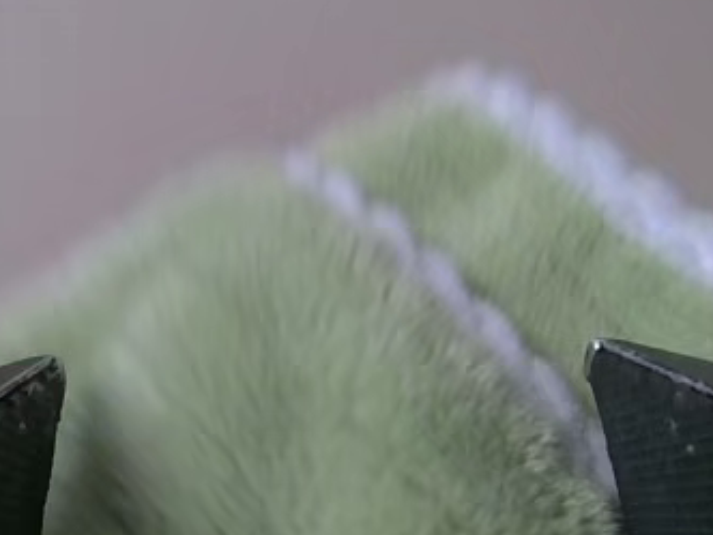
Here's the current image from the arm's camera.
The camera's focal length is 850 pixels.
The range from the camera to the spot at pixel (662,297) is 11.4 centimeters.
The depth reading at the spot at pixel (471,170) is 13.0 centimeters.
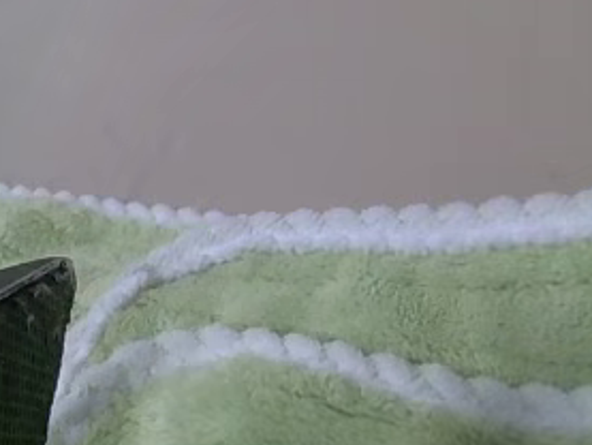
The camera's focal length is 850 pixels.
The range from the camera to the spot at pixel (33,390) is 8.7 centimeters.
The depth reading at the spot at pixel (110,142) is 24.2 centimeters.
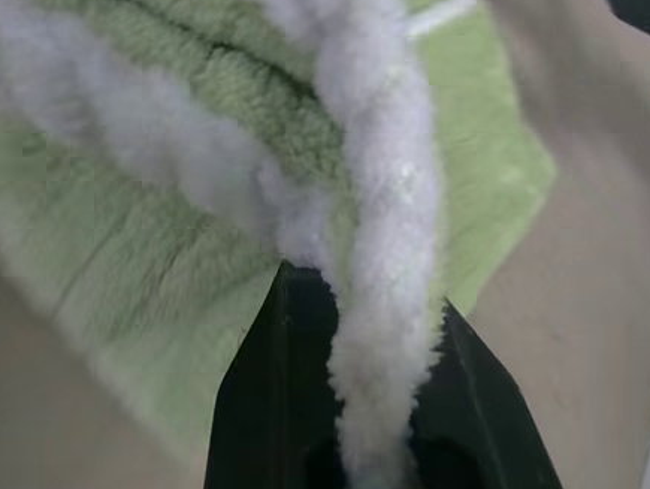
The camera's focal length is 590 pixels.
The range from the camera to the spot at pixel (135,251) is 10.1 centimeters.
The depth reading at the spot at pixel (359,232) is 6.4 centimeters.
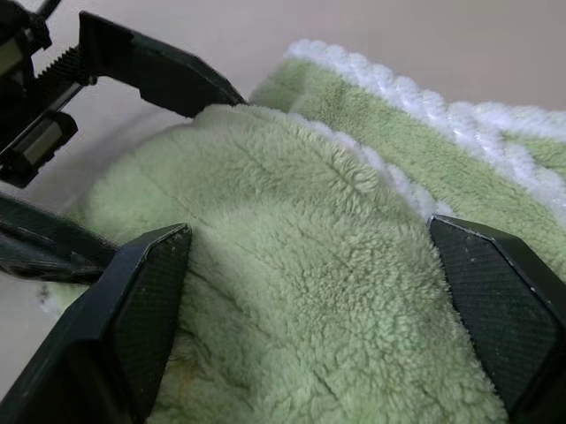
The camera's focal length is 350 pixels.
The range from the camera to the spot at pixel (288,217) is 9.2 centimeters.
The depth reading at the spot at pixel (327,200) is 9.4 centimeters.
